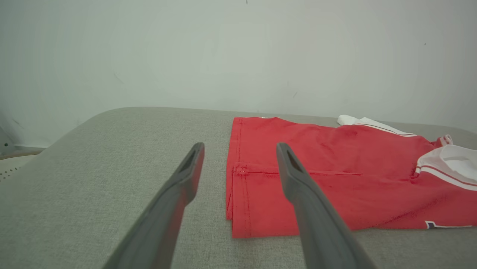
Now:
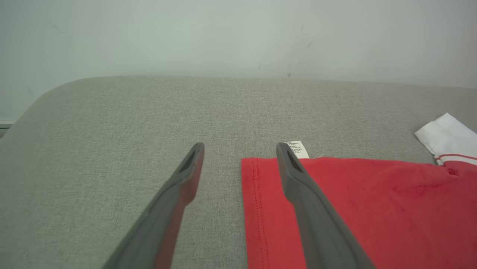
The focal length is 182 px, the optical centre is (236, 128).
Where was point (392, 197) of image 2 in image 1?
[336, 166]
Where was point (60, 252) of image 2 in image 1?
[104, 180]
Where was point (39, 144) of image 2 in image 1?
[97, 133]
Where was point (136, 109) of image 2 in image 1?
[165, 119]
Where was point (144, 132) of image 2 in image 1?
[169, 129]
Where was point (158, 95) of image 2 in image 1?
[180, 114]
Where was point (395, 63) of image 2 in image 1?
[367, 109]
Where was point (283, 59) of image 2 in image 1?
[274, 105]
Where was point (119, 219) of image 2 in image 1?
[147, 166]
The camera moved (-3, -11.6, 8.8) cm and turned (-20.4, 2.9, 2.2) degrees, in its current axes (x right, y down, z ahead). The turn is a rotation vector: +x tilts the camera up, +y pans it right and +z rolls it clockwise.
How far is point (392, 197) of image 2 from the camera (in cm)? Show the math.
Match in image 1: (336, 166)
Lens distortion: too large to triangulate
Depth by eye ≈ 17.8 cm
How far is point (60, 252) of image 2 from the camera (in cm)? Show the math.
Match in image 1: (104, 180)
Lens distortion: too large to triangulate
Depth by eye ≈ 14.6 cm
